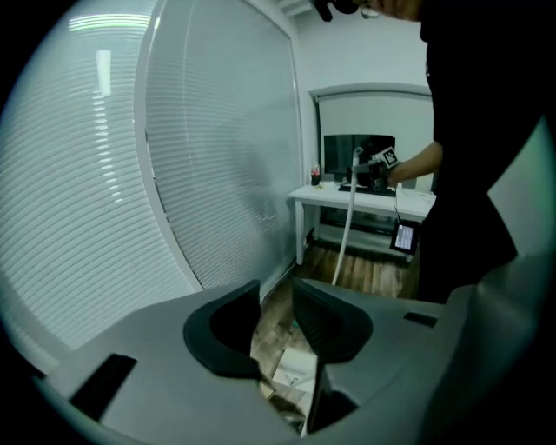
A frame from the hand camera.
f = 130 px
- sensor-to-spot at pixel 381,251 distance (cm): 125.3
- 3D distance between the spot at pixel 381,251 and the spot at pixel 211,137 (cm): 183.0
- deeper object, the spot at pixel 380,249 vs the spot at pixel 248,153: spot at pixel 380,249
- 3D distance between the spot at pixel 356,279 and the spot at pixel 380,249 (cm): 56.2
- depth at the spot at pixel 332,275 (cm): 110.3
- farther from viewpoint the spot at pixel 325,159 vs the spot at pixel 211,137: spot at pixel 325,159
